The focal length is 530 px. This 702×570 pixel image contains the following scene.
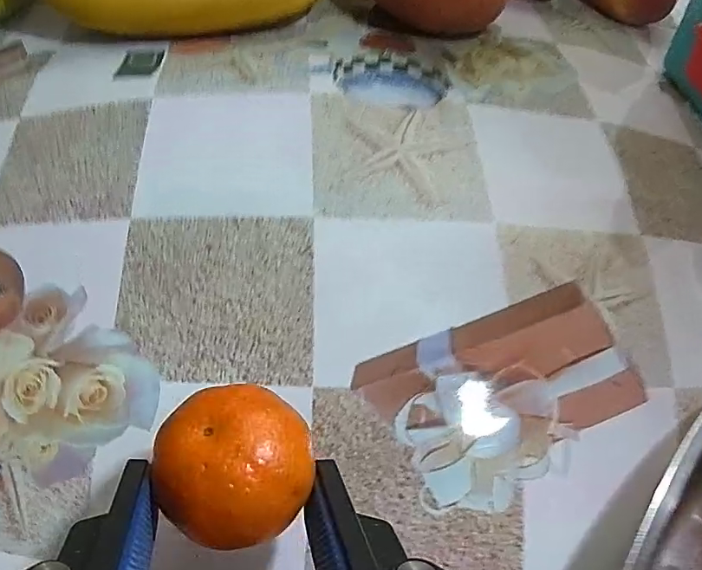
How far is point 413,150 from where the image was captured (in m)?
0.204

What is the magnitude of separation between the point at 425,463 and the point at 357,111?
13.8 cm

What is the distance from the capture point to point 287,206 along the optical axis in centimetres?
18.8

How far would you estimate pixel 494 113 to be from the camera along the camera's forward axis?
0.716 feet

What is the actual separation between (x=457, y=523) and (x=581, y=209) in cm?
12.8

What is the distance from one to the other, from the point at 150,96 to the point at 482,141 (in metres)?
0.141

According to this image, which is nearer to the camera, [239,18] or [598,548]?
[598,548]

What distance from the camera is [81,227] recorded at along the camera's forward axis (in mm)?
179

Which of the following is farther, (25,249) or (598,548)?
(25,249)

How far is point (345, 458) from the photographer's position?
0.492ft

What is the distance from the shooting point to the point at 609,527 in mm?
145

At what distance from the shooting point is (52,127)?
0.201 metres

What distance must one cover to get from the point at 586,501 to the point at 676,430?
4.7 centimetres

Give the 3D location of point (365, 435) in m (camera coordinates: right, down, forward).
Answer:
(0.005, 0.044, 0.154)

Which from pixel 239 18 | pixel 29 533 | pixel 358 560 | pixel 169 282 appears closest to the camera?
pixel 358 560

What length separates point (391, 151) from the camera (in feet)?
0.665

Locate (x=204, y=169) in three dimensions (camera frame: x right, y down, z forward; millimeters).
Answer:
(-54, -45, 193)

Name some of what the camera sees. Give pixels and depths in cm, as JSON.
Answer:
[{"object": "tablecloth", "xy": [229, 229], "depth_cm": 18.2}]
